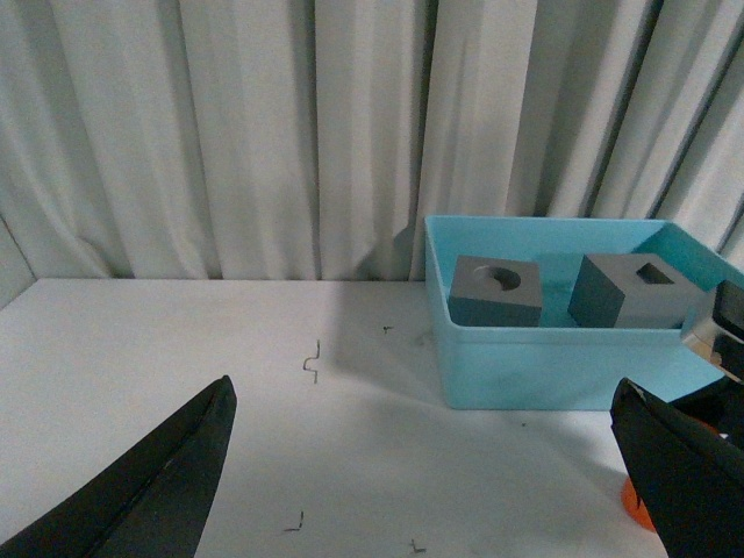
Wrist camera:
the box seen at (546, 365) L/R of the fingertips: right
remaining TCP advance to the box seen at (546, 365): 24cm
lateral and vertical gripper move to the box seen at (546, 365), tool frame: 14cm to the right, 19cm down
